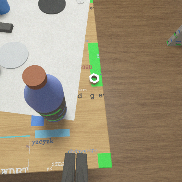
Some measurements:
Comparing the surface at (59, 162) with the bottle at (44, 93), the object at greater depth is the surface at (59, 162).
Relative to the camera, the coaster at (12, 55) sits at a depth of 15.8 inches.
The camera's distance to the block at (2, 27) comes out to 16.5 inches.
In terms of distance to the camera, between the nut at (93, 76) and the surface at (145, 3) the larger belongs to the surface at (145, 3).
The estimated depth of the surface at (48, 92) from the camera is 8.2 inches.
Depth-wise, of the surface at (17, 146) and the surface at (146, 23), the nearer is the surface at (17, 146).
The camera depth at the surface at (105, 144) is 14.0 inches.
